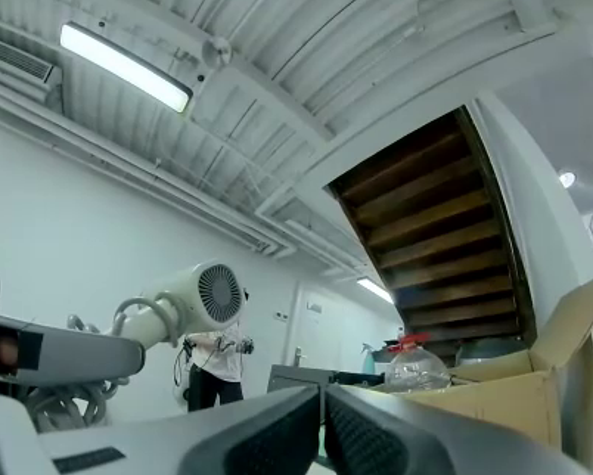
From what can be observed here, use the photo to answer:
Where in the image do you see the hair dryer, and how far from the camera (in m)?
(179, 303), 0.184 m

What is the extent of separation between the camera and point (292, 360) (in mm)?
2693

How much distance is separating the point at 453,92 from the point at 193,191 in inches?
90.36

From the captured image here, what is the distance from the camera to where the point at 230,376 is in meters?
1.528

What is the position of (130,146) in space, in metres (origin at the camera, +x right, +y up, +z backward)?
(-1.846, 1.055, -2.207)

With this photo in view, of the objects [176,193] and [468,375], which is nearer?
[468,375]

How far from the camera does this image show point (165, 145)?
217.1cm

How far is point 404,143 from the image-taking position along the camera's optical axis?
171.3cm

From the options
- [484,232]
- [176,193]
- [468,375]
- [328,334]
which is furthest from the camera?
[328,334]

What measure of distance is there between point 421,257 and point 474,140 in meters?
1.100

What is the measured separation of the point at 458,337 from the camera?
6.272 feet

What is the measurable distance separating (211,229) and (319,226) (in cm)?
130.8

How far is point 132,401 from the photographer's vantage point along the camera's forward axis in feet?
4.832

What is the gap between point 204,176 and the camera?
2.489m

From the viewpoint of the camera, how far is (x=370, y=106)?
158.7 centimetres

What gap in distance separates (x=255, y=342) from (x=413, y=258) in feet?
6.654

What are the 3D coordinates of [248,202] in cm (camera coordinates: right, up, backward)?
(-59.0, 43.1, -277.0)
